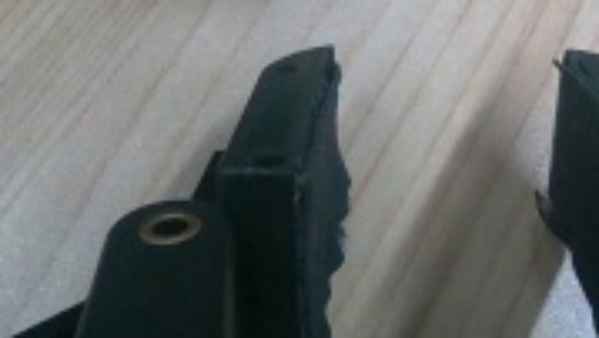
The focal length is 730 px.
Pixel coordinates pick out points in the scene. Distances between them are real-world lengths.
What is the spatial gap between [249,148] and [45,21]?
0.062 metres

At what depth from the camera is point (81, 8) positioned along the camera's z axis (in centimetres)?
12.0

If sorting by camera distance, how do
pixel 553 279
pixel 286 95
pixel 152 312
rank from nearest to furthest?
pixel 152 312 → pixel 286 95 → pixel 553 279

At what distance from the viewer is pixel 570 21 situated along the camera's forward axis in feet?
0.384

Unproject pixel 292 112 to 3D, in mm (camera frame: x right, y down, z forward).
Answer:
(-1, -6, 80)

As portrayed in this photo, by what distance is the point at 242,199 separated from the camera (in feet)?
0.234

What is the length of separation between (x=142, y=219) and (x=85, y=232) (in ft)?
0.141

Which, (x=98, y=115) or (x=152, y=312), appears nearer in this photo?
(x=152, y=312)

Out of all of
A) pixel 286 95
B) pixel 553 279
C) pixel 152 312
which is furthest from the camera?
pixel 553 279

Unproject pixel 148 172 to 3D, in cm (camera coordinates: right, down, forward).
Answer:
(-2.2, 0.0, 11.2)

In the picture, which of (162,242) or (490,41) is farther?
(490,41)

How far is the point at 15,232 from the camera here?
110 mm

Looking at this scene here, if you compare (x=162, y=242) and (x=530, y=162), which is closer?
(x=162, y=242)

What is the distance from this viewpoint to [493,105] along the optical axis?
113 millimetres

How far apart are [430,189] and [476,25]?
0.097ft

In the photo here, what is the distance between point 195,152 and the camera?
11.3 centimetres

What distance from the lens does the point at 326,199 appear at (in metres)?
0.084

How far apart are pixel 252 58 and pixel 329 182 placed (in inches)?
1.49

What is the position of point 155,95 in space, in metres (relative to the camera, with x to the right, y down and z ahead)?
(-0.022, -0.012, 0.115)

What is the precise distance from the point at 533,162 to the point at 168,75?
5.9cm

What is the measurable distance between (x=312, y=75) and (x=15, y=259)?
0.170 feet

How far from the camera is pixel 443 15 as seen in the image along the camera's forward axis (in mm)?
118

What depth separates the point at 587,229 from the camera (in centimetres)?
7.6
